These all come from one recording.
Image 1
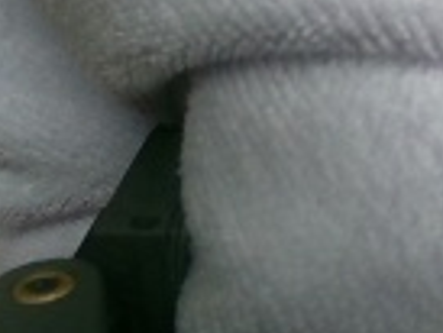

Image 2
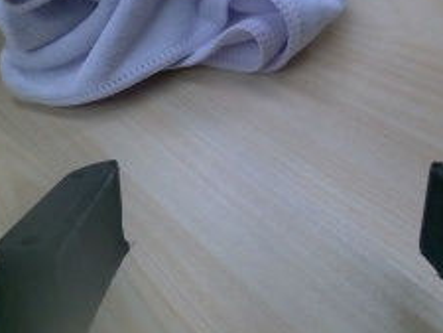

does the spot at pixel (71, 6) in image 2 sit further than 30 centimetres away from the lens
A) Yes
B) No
B
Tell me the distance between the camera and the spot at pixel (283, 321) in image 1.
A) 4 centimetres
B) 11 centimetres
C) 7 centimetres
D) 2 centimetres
C
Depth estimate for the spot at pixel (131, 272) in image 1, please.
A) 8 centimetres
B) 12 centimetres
A
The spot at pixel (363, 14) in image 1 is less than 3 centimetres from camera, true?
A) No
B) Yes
A
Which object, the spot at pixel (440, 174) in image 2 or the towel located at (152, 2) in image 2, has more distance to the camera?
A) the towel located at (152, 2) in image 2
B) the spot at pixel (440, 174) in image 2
A
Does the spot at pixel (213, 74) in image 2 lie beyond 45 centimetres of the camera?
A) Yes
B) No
B
